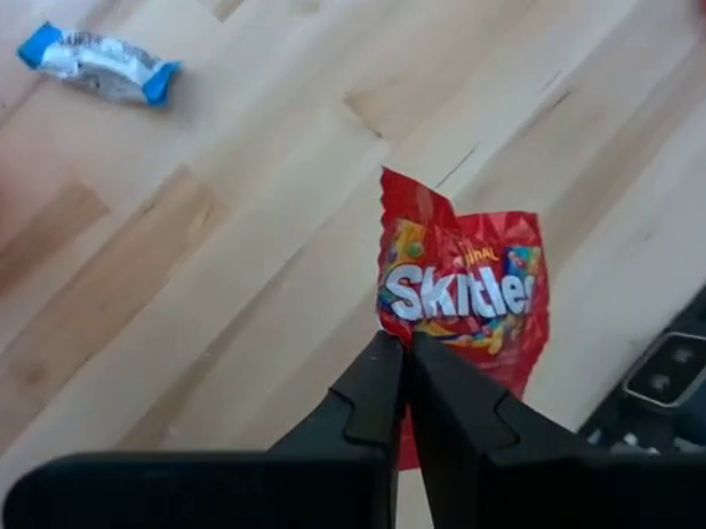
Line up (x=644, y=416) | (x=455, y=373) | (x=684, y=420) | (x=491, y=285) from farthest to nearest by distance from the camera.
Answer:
(x=644, y=416) → (x=684, y=420) → (x=491, y=285) → (x=455, y=373)

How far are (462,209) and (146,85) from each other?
0.638 feet

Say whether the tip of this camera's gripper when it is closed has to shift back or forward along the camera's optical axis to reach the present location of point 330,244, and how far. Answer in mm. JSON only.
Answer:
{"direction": "forward", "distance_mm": 170}

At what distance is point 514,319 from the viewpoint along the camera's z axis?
113mm

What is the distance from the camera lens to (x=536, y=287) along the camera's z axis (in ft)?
0.39

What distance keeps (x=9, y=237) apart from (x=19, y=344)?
6.4 centimetres

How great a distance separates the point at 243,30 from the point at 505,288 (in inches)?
10.01

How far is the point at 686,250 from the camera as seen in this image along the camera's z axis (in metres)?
0.27

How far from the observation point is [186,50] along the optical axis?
0.29 meters

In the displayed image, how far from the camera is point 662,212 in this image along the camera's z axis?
10.87 inches

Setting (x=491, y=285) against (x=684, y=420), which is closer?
(x=491, y=285)

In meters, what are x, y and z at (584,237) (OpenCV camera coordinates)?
(0.136, -0.016, 0.276)

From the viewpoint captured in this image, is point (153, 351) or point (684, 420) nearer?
point (684, 420)

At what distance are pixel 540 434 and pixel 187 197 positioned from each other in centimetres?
26.1

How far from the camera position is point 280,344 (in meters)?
0.28

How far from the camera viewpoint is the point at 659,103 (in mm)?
282

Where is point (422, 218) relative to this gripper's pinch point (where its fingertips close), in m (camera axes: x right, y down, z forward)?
(0.004, -0.031, 0.003)

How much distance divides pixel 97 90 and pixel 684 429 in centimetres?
36.3

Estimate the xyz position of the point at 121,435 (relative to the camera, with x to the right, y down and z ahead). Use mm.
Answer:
(-133, 98, 272)

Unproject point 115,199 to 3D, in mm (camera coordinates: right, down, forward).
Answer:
(-141, -39, 285)

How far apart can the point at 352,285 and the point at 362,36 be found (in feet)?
0.50

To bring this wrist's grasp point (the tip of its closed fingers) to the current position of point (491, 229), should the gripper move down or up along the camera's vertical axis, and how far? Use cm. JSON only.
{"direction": "up", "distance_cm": 2.9}

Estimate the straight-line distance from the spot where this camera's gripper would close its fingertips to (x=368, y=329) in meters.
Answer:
0.17

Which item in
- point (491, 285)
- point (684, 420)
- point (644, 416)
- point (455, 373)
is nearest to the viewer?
point (455, 373)

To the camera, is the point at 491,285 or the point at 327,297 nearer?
the point at 491,285

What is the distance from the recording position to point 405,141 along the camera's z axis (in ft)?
0.93

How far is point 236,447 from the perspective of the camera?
0.27 m
